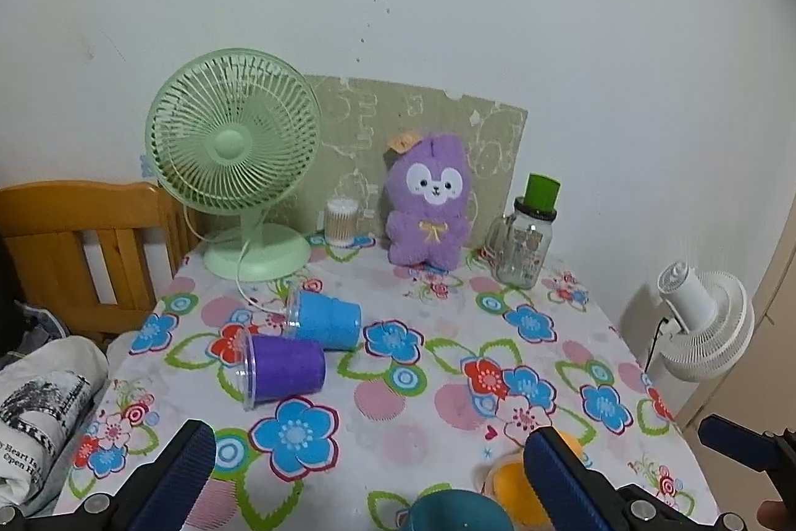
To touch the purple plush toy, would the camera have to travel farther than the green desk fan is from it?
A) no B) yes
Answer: B
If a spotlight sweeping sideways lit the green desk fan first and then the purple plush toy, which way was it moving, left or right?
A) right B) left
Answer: A
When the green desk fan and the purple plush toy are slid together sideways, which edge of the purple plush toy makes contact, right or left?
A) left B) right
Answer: A
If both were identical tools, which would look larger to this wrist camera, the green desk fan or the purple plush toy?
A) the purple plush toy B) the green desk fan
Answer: B
